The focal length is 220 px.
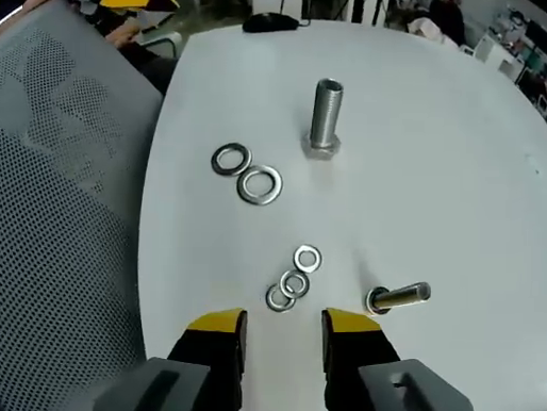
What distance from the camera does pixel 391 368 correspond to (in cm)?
5.1

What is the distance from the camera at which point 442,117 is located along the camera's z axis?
22.7 cm

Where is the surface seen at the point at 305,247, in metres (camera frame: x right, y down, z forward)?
(0.023, 0.029, 0.155)

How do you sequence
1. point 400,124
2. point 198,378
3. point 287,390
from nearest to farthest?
point 198,378 → point 287,390 → point 400,124

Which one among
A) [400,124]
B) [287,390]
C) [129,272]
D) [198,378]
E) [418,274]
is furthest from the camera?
[400,124]

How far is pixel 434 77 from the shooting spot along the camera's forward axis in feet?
0.94

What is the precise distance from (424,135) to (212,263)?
0.25m

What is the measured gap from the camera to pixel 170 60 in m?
0.69

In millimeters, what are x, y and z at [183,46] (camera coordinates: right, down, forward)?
(-425, -760, 812)

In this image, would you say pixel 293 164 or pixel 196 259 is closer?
pixel 196 259

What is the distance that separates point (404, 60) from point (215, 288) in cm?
47.0

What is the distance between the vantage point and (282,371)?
0.382ft

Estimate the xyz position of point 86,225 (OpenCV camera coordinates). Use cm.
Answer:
(-15.2, 1.5, 13.6)

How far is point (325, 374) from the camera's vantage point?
0.372 feet

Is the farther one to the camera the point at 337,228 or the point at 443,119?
the point at 443,119

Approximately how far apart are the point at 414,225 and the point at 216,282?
16.0 centimetres

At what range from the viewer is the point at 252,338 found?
0.13m

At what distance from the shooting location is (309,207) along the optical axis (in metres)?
0.17

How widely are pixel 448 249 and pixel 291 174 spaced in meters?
0.15

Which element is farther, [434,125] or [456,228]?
[434,125]

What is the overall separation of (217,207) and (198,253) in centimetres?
4.0

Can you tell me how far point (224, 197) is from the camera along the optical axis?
17.7 cm

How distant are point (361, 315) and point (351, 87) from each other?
260 millimetres
